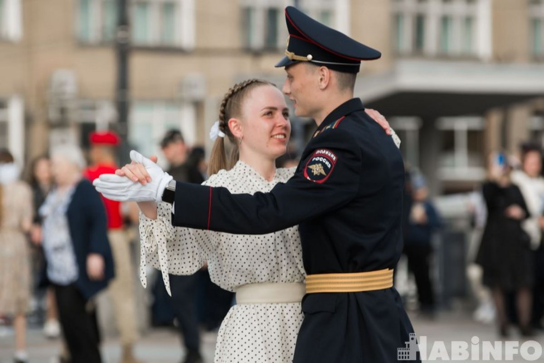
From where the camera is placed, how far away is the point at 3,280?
14.7 metres

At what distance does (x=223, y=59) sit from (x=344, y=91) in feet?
106

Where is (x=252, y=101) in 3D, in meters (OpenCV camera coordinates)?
(-0.08, -0.34, 6.56)

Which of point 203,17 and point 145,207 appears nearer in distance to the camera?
point 145,207

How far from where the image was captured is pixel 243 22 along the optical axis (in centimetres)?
3888

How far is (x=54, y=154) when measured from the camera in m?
12.5

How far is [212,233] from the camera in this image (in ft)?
20.3

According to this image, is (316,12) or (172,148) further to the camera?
(316,12)

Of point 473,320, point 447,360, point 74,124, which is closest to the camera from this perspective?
point 447,360

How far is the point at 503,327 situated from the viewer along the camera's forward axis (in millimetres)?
16462

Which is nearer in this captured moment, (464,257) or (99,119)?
(464,257)

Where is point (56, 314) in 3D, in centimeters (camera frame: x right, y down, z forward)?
(-249, 153, 1790)

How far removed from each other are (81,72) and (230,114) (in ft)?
98.8

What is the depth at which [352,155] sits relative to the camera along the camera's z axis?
5.57 metres

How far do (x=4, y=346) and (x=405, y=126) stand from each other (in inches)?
1052

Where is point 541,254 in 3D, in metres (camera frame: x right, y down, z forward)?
(3.01, 0.82, 17.40)

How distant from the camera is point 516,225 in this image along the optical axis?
16.6 m

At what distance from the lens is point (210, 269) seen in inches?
253

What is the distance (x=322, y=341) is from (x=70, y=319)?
6.36 metres

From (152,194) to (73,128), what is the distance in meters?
31.5

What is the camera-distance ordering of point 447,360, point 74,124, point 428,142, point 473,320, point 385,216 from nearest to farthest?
point 385,216 → point 447,360 → point 473,320 → point 428,142 → point 74,124

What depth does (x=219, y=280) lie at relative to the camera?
637 centimetres

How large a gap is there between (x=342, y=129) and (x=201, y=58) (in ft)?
106
